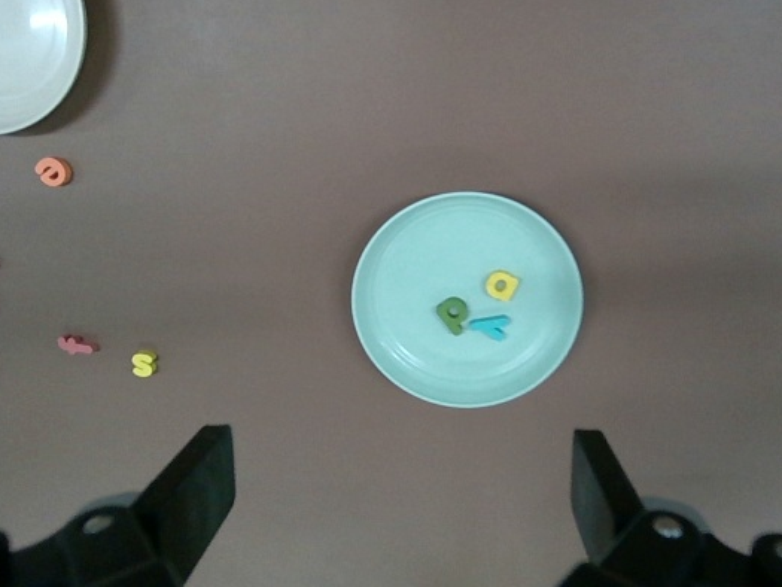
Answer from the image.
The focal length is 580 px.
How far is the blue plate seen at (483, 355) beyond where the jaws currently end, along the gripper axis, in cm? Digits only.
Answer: 36.0
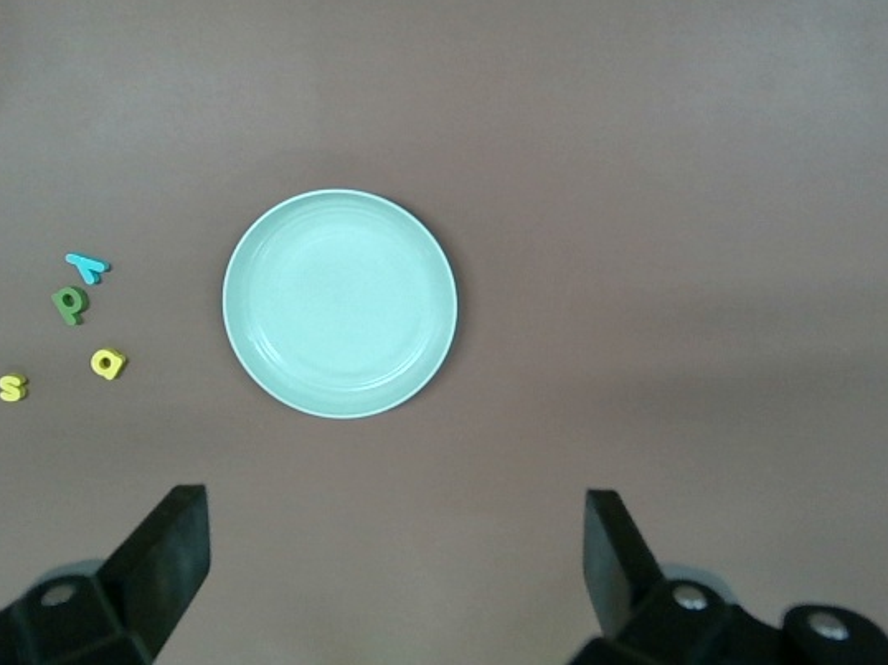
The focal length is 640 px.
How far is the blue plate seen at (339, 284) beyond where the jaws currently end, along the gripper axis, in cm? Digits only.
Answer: 40.1
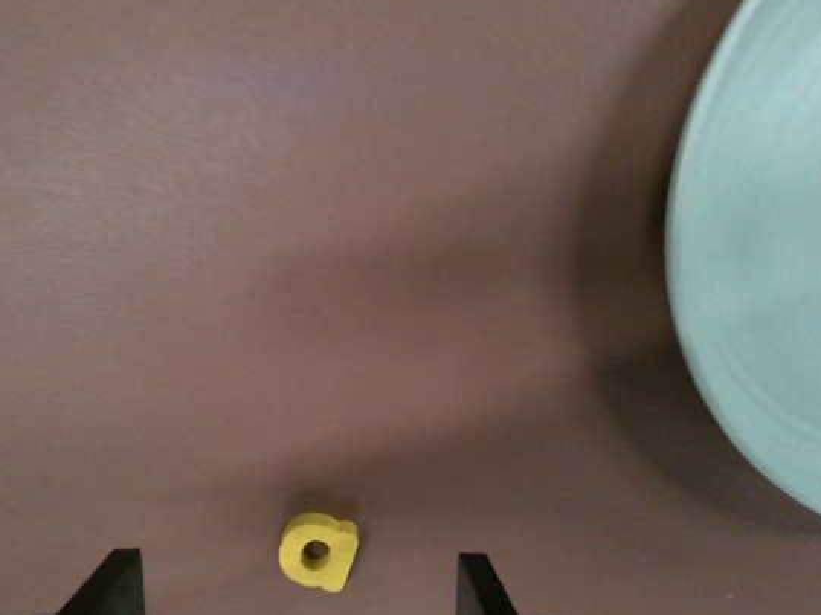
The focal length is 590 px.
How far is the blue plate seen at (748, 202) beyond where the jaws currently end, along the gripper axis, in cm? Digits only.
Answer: 1.9
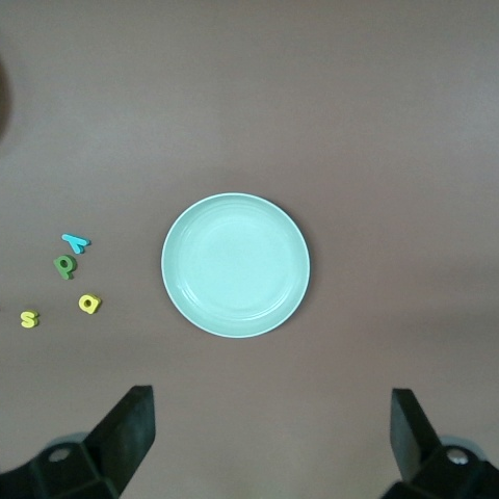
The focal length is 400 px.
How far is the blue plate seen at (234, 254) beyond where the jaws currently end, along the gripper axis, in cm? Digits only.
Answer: 39.9
